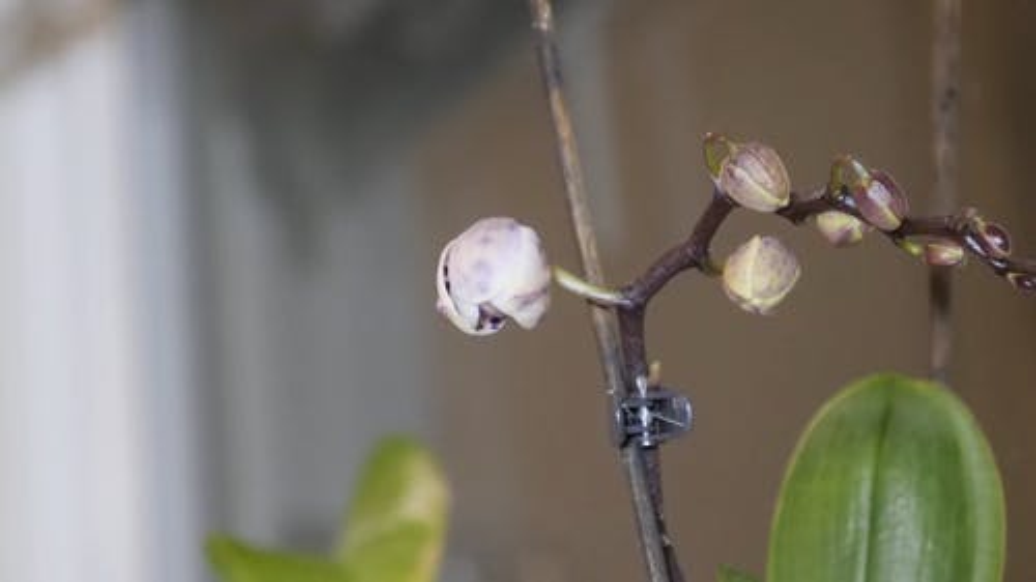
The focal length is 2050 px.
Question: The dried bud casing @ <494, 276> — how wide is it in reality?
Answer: 2.3 cm

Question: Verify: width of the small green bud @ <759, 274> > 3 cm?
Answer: No

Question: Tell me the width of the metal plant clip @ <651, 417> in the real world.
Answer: 1.5 cm

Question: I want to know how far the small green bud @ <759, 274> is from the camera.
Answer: 40.2 cm

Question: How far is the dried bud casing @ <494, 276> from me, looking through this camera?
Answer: 39.7 cm

